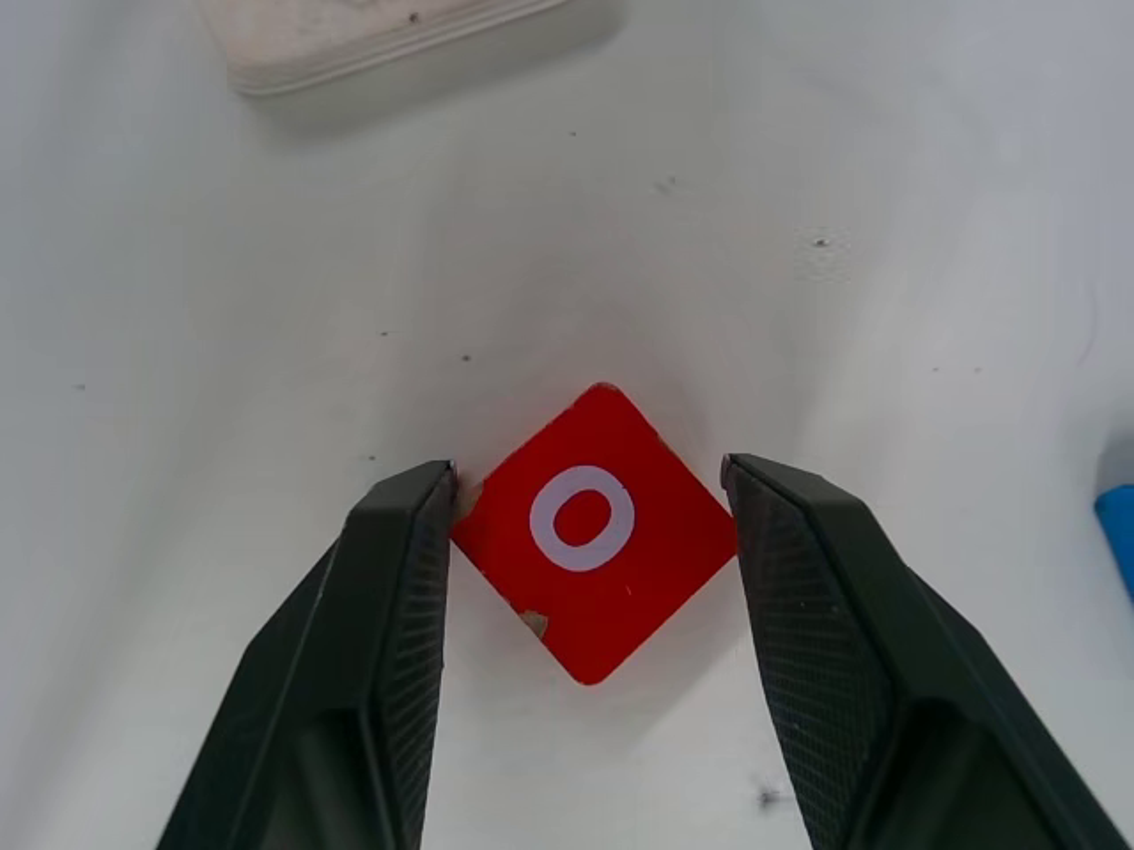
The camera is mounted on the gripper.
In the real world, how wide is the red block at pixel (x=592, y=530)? around 1.3in
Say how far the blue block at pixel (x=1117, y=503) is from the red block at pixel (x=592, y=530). around 3.6in
